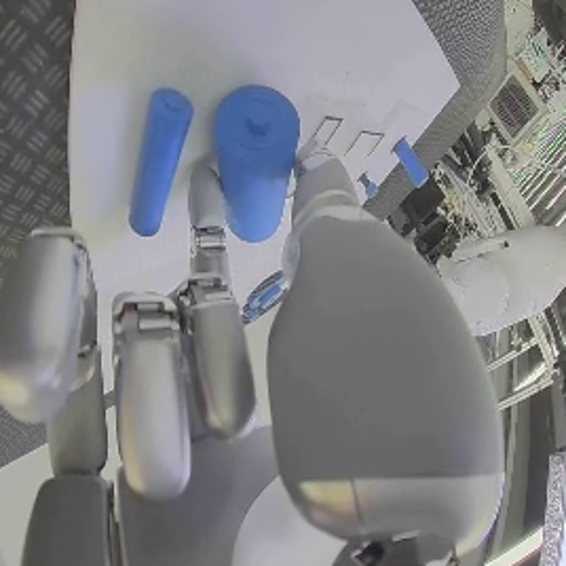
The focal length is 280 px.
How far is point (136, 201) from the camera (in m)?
0.106
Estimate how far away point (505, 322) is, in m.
0.302
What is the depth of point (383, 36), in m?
0.130
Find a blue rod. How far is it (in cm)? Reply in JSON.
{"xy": [159, 163], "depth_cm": 9.5}
